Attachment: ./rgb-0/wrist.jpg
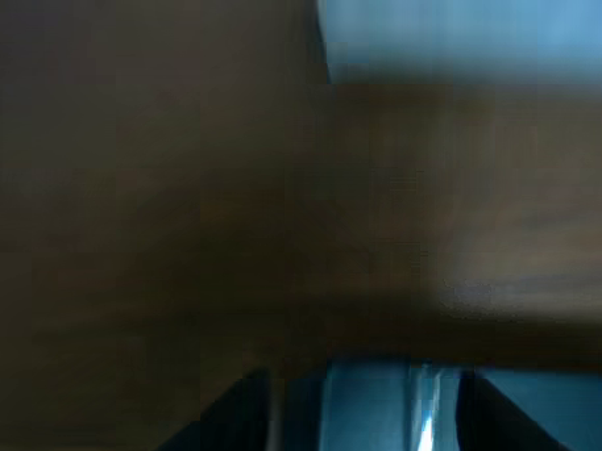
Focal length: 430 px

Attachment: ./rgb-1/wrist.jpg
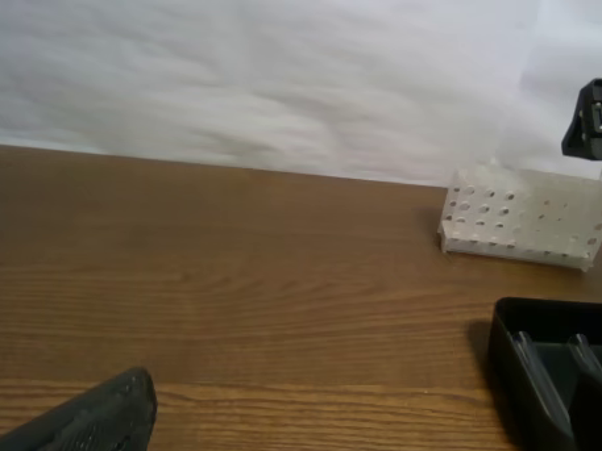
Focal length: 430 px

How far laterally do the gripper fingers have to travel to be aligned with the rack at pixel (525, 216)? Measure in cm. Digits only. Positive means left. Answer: -17.6
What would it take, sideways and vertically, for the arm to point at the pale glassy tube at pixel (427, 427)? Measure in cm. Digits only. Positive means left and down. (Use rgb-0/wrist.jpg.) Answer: [-3.0, +10.1]
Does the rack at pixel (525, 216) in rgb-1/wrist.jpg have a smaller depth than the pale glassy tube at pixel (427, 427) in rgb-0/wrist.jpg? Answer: No
